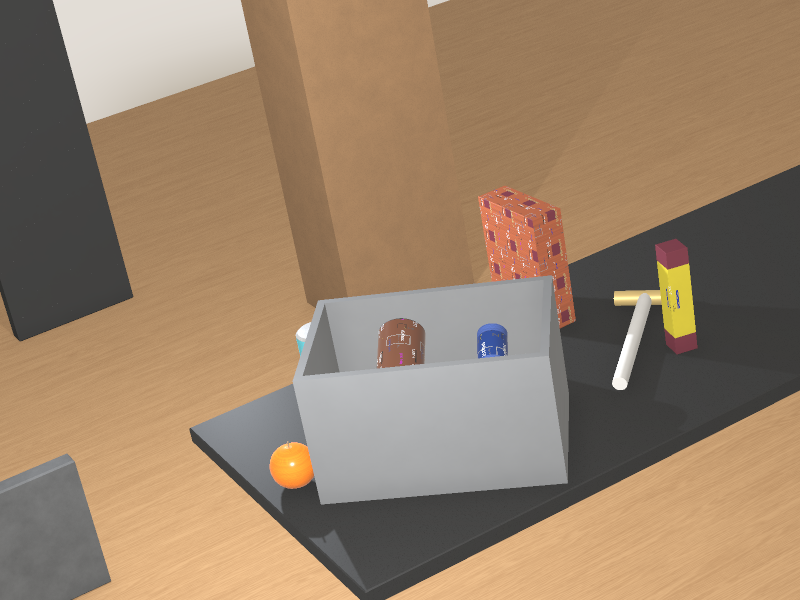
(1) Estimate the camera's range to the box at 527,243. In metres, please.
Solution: 2.80
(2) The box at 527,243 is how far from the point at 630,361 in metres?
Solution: 0.28
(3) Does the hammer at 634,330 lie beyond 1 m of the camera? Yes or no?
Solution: Yes
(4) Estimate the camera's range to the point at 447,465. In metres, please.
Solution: 2.43
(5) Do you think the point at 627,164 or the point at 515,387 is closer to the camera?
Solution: point at 515,387
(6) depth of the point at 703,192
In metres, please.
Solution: 5.17
